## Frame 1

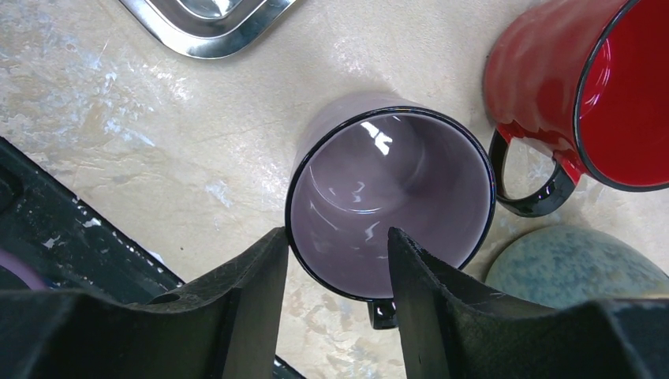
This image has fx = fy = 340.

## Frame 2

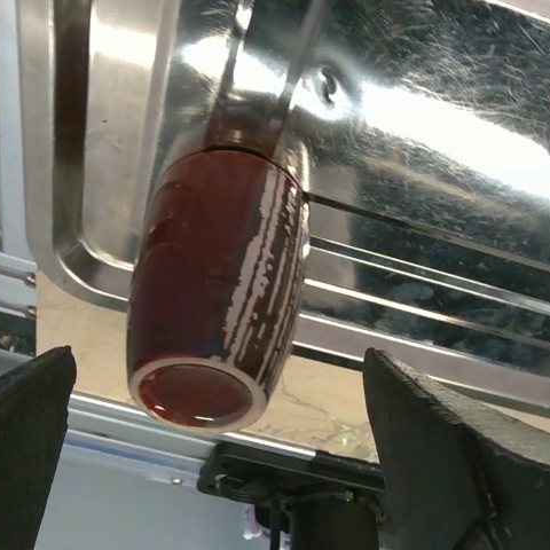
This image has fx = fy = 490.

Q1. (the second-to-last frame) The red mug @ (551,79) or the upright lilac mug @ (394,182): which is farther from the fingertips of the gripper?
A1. red mug

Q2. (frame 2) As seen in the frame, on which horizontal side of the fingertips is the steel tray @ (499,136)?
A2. right

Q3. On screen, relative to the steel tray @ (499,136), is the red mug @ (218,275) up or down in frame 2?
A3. down

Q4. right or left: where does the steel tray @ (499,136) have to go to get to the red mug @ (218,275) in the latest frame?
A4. left

